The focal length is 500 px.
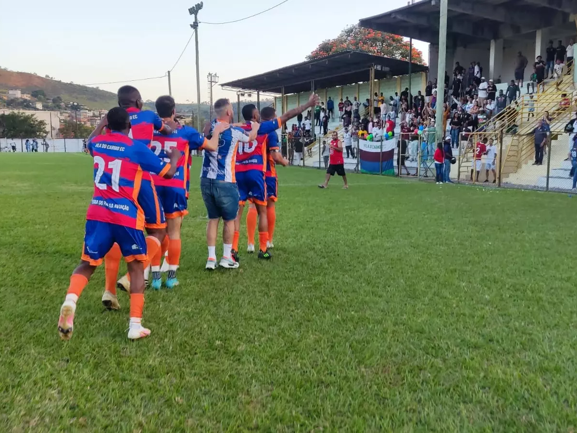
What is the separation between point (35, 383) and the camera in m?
3.05

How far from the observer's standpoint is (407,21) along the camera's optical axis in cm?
2621

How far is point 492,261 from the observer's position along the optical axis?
19.3ft

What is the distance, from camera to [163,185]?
5.12m

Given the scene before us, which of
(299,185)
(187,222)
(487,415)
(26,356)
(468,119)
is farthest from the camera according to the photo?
(468,119)

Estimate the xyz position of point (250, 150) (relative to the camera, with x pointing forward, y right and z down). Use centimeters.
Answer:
(601, -45, -79)

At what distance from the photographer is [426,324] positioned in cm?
386

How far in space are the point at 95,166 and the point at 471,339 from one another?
302 centimetres

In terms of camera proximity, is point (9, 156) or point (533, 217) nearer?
point (533, 217)

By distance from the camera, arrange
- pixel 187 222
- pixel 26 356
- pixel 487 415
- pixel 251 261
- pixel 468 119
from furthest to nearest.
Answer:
pixel 468 119, pixel 187 222, pixel 251 261, pixel 26 356, pixel 487 415

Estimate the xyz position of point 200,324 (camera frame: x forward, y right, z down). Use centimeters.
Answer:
(402, -70, 85)

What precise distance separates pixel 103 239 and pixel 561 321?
11.7ft

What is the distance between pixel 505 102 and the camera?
69.8 ft

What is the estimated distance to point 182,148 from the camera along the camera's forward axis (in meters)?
5.21

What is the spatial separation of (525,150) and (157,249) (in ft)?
55.0

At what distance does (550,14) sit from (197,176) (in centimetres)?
1909

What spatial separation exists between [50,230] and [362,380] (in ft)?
21.7

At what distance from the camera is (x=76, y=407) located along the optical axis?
9.13 ft

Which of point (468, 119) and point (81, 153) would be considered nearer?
point (468, 119)

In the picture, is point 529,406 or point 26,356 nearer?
point 529,406

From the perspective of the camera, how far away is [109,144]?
12.2ft

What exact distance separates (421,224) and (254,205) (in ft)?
11.2

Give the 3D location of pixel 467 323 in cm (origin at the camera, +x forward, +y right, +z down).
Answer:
(386, 141, 84)
